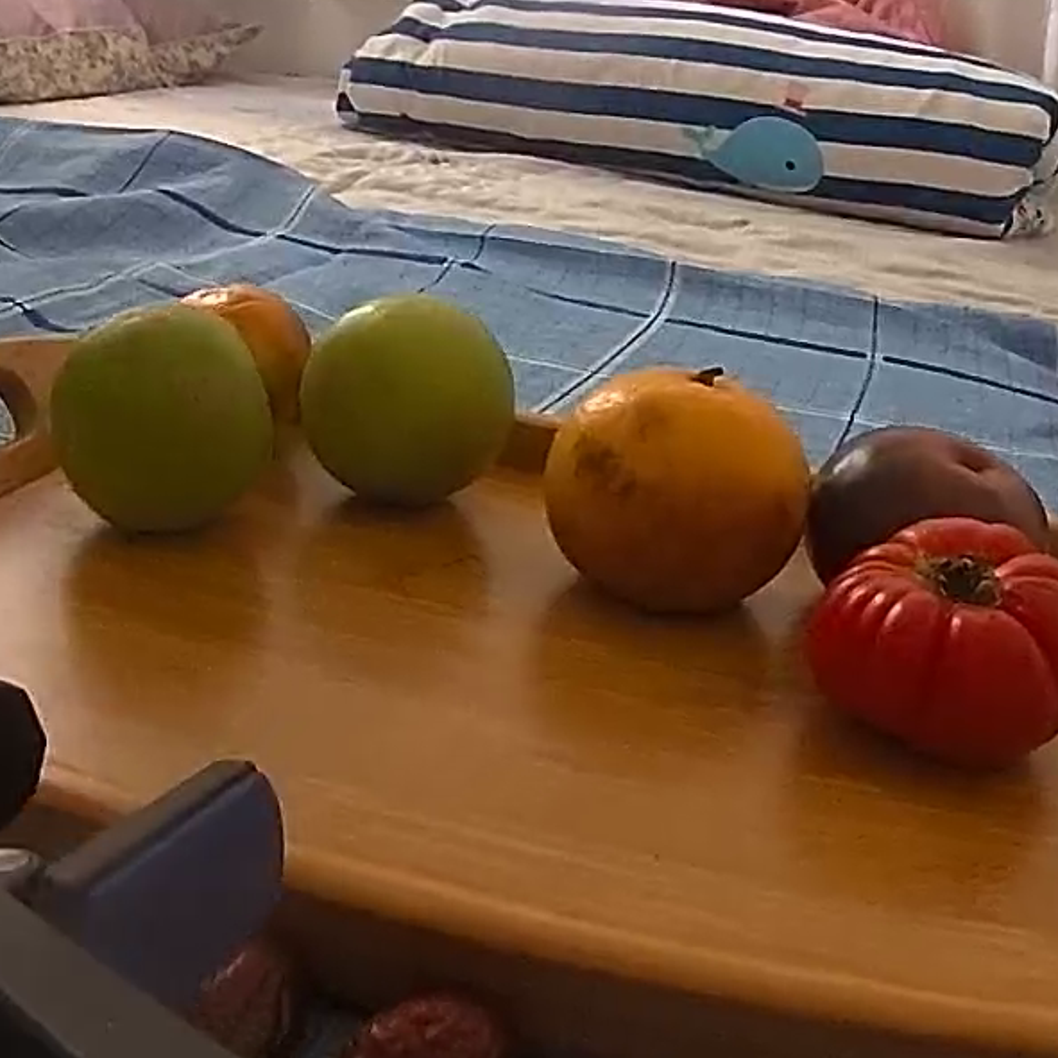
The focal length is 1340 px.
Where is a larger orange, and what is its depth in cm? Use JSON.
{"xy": [679, 482], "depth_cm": 31.1}
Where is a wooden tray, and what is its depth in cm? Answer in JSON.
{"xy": [589, 813], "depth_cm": 24.3}
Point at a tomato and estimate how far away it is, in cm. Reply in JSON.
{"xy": [967, 643], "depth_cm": 26.6}
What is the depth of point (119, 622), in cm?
27.9
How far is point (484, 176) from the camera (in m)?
1.127
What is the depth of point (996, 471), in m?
0.349
